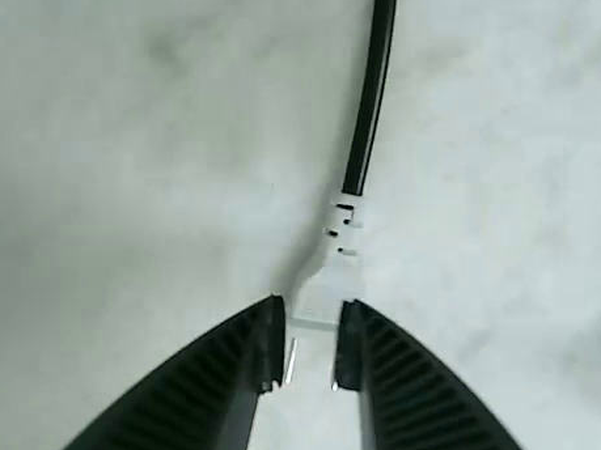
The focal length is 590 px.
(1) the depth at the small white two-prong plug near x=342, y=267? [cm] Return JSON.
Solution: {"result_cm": 15.3}
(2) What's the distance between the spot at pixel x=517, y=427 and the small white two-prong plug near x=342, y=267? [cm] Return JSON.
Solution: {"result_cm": 7.2}
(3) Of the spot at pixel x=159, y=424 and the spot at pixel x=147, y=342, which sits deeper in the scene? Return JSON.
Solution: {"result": "spot at pixel x=147, y=342"}
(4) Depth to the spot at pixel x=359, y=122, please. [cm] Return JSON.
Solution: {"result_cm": 14.4}
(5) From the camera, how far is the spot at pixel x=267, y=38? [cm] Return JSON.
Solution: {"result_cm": 14.1}
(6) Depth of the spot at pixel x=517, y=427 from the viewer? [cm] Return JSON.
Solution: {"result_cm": 16.7}
